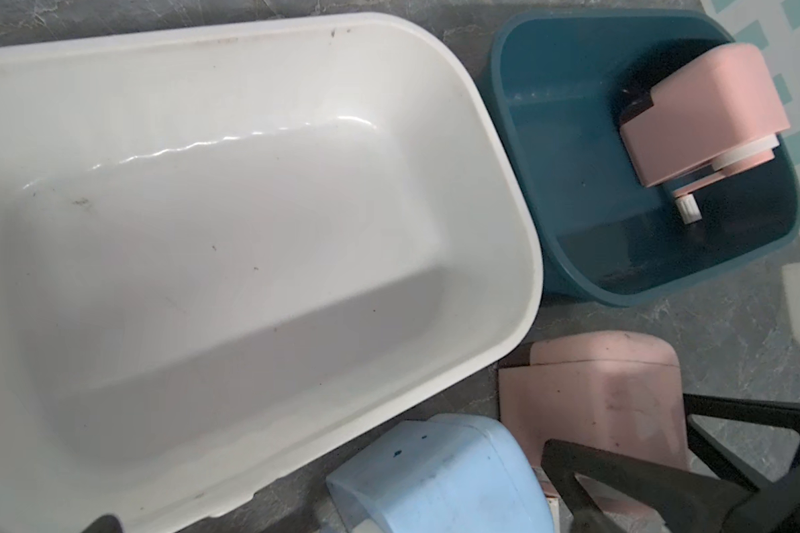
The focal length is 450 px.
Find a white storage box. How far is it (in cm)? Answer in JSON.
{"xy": [196, 239], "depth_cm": 22.5}
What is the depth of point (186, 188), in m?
0.228
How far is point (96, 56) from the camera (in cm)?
16.6
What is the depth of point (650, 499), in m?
0.170
